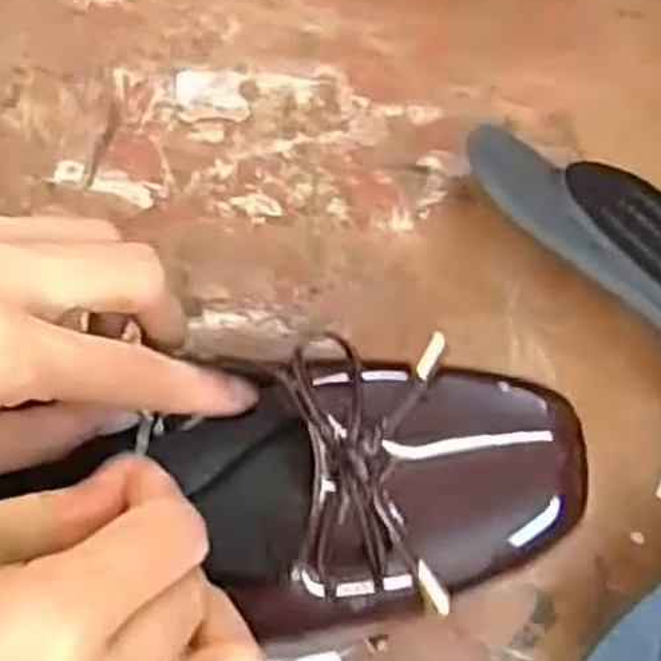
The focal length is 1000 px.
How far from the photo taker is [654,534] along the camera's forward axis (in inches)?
15.15

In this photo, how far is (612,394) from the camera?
39.5 centimetres

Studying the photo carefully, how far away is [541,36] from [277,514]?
247mm

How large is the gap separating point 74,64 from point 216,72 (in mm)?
58

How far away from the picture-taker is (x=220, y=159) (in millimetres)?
409

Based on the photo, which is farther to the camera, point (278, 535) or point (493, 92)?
point (493, 92)

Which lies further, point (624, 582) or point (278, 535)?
point (624, 582)

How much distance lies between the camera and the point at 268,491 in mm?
296

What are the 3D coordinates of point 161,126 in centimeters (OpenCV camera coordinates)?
(-6.9, -8.2, 41.0)

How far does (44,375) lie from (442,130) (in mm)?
225

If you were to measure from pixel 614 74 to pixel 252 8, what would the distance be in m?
0.15

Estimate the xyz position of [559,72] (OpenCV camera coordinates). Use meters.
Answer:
(0.093, -0.104, 0.431)

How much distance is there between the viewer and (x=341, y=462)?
10.17 inches

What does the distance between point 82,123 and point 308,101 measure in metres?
0.09

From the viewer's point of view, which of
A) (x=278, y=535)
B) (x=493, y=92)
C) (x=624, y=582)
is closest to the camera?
(x=278, y=535)

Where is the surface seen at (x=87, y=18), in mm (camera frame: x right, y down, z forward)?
(-100, -128, 418)

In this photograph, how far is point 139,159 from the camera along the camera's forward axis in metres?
0.41

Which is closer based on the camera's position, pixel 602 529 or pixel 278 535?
pixel 278 535

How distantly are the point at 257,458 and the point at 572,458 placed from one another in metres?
0.09

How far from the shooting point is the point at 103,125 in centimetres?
40.8

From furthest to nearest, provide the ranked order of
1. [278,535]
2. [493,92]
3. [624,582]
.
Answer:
[493,92] > [624,582] > [278,535]

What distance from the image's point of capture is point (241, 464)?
297 mm

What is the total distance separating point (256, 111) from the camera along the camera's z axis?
0.42m
